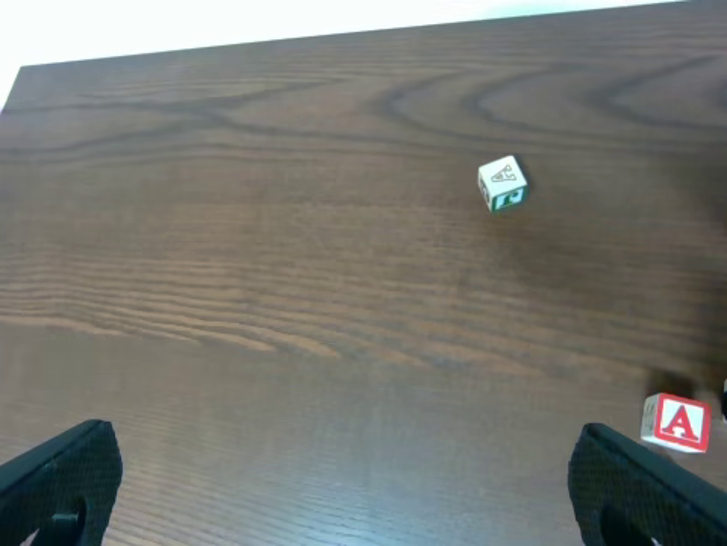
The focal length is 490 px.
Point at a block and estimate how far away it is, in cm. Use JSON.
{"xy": [674, 429], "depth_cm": 31.1}
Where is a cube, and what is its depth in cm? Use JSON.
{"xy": [503, 182], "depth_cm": 39.7}
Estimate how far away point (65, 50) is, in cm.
63.7
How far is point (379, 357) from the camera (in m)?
0.407
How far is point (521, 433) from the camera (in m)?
0.360
